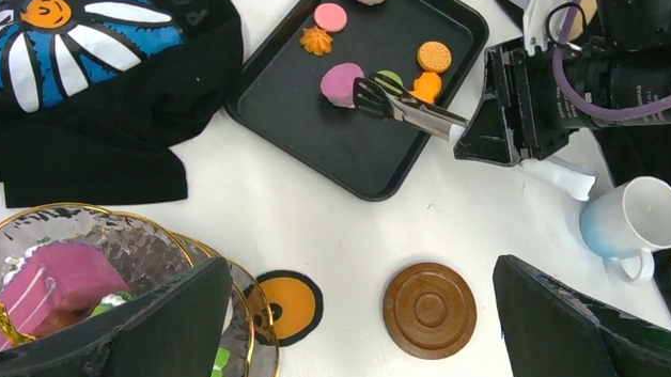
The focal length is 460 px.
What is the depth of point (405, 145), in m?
0.594
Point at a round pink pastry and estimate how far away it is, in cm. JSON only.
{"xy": [336, 87], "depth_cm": 56.4}
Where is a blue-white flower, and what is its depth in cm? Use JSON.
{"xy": [52, 33], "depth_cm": 44.9}
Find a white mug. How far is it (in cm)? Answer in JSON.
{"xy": [635, 220], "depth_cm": 56.8}
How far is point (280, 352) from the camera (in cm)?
48.8
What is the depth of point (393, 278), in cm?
53.2
